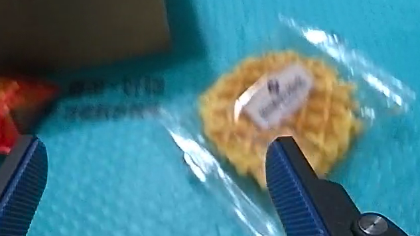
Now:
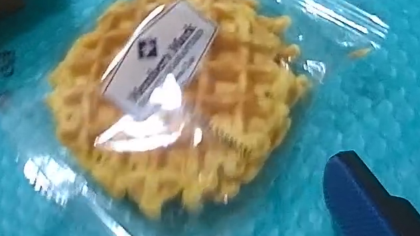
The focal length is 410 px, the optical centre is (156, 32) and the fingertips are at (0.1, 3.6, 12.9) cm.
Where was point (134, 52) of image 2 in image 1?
[265, 88]
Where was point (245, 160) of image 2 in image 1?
[323, 159]
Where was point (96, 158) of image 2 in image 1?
[233, 148]
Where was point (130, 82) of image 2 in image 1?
[260, 105]
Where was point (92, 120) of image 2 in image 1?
[233, 125]
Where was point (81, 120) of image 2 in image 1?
[225, 124]
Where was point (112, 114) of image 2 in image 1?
[246, 123]
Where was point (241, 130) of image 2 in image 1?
[322, 141]
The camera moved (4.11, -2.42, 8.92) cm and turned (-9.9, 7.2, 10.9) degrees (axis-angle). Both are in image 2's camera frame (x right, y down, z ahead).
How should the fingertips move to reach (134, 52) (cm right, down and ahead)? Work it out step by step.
Match in image 1: (265, 88)
Lens distortion: too large to triangulate
Depth ≈ 14.4 cm
Right of the camera = (x − centre x) × depth ÷ focal length = (134 − 156) × 14.4 ÷ 410 = -0.8 cm
Down from the camera = (y − centre y) × depth ÷ focal length = (52 − 32) × 14.4 ÷ 410 = 0.7 cm
Offset = (right, down, depth) − fingertips = (-0.8, 0.7, 14.4) − (0.1, 3.6, 12.9) = (-0.9, -2.9, 1.5) cm
Between the fingers? no
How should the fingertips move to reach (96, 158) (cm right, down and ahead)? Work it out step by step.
Match in image 1: (233, 148)
Lens distortion: small
With the camera's turn undone = (233, 148) rotated by (9.9, -7.2, -10.9) degrees = (192, 62)
Parallax in x = 192 − 96 = 96 px
Pixels from centre = 192 − 156 = 36 px
Depth = (focal length × move right − pixels from centre × move ahead) ÷ parallax = (410 × 4.11 − 36 × 8.92) ÷ 96 = (1685.1 − 321.12) ÷ 96 = 1363.98 ÷ 96 = 14.2 cm
Right of the camera ≈ -2.2 cm
Down from the camera ≈ 4.6 cm
Offset = (right, down, depth) − fingertips = (-2.2, 4.6, 14.2) − (0.1, 3.6, 12.9) = (-2.3, 1.0, 1.3) cm
Between the fingers? maybe
